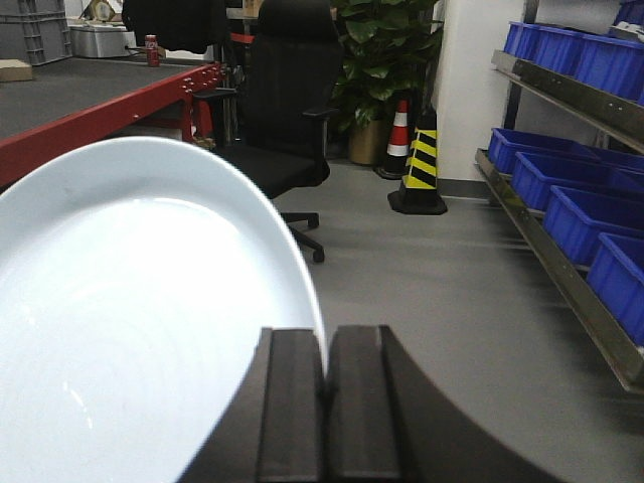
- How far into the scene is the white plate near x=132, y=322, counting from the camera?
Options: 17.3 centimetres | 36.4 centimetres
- 17.3 centimetres
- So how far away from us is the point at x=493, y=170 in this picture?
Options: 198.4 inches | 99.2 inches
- 99.2 inches
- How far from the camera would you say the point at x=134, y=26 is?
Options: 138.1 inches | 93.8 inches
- 93.8 inches
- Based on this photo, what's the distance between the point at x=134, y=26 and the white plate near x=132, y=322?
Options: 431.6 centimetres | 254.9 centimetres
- 254.9 centimetres
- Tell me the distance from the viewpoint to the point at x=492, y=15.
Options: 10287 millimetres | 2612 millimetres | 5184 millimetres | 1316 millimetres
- 2612 millimetres
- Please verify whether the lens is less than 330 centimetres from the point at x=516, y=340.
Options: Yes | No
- Yes
